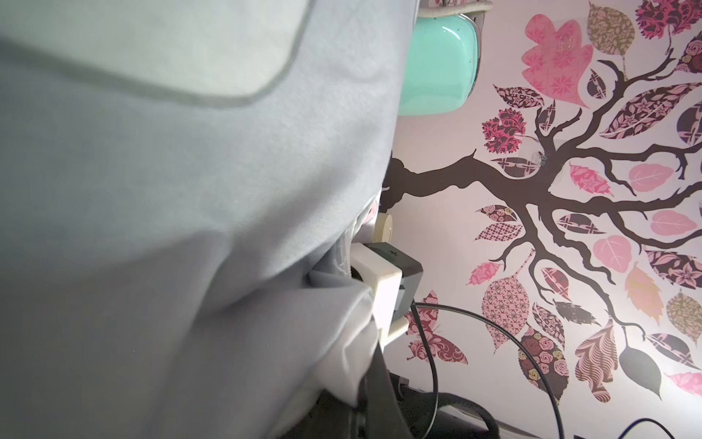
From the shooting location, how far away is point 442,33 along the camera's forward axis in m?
0.27

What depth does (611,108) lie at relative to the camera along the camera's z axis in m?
0.45

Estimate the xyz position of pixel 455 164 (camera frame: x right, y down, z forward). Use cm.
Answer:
(23.8, -10.9, 55.9)

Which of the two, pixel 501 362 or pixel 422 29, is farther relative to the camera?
pixel 501 362

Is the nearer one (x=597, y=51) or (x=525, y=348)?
(x=597, y=51)

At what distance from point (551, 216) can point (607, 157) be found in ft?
0.43

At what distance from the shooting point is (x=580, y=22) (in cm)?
45.9

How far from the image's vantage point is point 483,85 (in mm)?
530

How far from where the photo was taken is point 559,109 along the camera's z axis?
1.572 ft

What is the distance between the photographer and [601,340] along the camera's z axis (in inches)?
18.84

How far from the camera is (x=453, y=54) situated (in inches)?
11.48

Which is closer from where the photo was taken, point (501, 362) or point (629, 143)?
point (629, 143)

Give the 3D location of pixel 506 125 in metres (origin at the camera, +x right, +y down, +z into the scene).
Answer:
(0.328, -0.177, 0.515)

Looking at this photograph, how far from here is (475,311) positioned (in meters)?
0.56

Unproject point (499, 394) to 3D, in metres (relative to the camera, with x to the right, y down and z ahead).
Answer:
(0.342, 0.385, 0.563)

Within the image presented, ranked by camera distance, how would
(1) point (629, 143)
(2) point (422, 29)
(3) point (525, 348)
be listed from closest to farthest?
(2) point (422, 29)
(1) point (629, 143)
(3) point (525, 348)

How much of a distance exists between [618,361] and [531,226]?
0.28 m

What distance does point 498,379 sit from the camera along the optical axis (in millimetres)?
562

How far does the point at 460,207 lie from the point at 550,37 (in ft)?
1.15

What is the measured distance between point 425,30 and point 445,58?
46mm

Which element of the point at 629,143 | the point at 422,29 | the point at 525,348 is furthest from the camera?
the point at 525,348

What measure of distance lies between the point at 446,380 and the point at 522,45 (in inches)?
28.53

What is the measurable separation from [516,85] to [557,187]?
21.0cm
